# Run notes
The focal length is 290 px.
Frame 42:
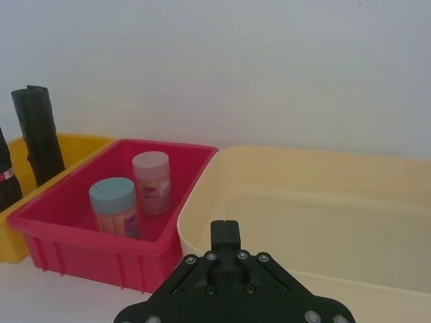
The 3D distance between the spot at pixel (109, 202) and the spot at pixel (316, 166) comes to thirty centimetres.
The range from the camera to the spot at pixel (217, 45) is forty-five centimetres.
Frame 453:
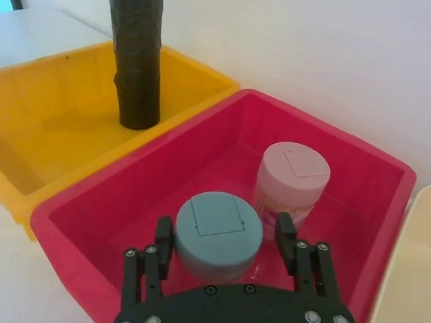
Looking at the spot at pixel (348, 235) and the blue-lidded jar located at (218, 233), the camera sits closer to the blue-lidded jar located at (218, 233).
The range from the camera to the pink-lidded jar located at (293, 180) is twenty centimetres.
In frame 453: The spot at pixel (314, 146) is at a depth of twenty-eight centimetres.
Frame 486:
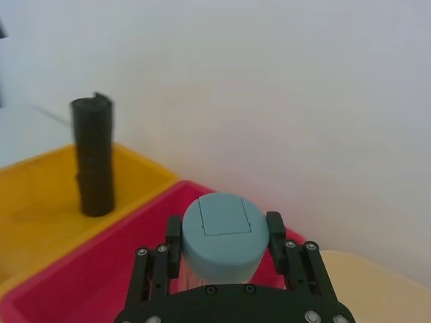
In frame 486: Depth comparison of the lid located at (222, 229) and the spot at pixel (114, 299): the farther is the spot at pixel (114, 299).
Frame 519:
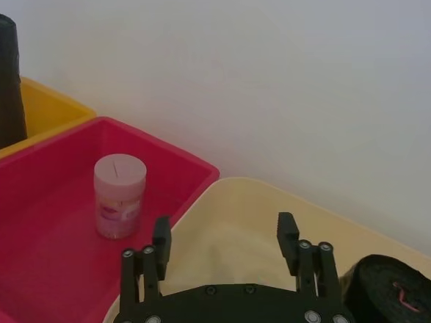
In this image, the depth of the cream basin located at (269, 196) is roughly thirty-three centimetres.
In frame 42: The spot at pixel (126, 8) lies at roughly forty-six centimetres from the camera.
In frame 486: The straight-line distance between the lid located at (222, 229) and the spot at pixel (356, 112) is twenty-three centimetres.
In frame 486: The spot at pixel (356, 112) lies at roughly thirty-one centimetres from the camera.
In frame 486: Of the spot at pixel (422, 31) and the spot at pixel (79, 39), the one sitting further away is the spot at pixel (79, 39).
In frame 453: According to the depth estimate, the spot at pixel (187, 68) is thirty-four centimetres from the camera.
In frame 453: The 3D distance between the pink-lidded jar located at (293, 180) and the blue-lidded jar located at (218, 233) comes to seven centimetres.
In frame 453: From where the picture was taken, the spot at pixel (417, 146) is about twenty-nine centimetres away.
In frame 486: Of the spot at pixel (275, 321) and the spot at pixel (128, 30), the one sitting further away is the spot at pixel (128, 30).
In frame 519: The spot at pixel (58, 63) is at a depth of forty-four centimetres.
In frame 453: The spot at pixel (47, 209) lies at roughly seventeen centimetres from the camera.
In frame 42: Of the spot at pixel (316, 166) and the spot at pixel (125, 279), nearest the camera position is the spot at pixel (125, 279).
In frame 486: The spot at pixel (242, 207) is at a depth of seventeen centimetres.
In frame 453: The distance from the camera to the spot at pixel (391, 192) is twenty-four centimetres.
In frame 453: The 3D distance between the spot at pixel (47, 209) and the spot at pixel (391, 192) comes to twenty-six centimetres.
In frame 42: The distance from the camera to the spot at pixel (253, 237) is thirty-eight centimetres.
